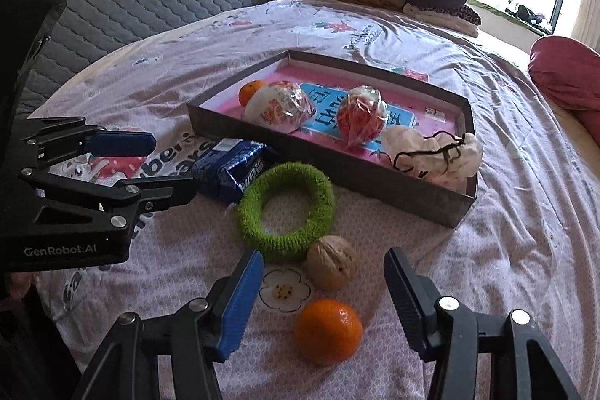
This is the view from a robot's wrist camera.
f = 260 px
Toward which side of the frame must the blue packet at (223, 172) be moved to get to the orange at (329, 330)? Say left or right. right
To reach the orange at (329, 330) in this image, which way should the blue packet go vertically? down
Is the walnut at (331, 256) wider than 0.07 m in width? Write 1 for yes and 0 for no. 0
